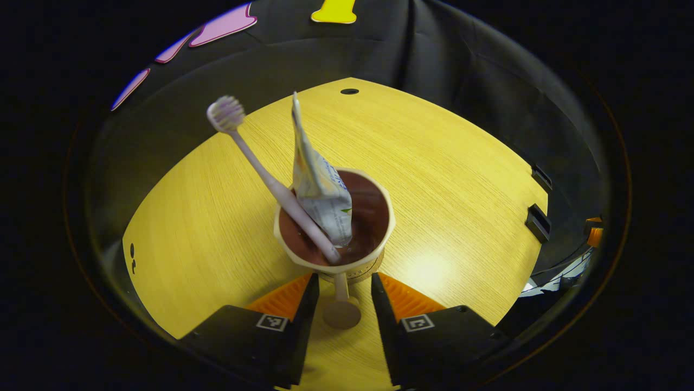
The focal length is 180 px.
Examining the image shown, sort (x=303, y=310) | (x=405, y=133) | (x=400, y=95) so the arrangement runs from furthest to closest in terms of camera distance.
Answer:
(x=400, y=95) > (x=405, y=133) > (x=303, y=310)

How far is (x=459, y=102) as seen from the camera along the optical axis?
56.7 centimetres

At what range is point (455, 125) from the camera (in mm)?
308

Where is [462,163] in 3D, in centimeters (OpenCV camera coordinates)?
(20.1, -7.0, 24.8)

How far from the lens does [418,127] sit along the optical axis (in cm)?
30.1

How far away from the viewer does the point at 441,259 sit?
17.4cm

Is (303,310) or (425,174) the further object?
(425,174)

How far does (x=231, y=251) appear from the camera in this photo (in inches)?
7.39

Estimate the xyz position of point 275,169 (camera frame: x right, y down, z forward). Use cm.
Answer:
(-11.5, -5.4, 25.9)

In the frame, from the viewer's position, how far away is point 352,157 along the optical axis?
0.868 ft

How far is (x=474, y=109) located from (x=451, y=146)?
0.56 m

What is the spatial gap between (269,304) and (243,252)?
13.8 centimetres

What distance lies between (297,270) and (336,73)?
24.03 inches

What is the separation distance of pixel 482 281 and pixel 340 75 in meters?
0.69

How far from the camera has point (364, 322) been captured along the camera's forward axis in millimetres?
143

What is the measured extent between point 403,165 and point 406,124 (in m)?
0.13

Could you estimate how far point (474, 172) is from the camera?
237 mm

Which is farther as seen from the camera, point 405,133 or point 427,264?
point 405,133

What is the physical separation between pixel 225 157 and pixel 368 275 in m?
0.35

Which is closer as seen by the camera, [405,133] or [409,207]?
[409,207]

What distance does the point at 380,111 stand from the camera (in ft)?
1.11

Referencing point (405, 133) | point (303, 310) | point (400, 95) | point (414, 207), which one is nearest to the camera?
point (303, 310)

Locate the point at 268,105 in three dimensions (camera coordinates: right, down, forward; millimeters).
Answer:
(-221, -299, 386)
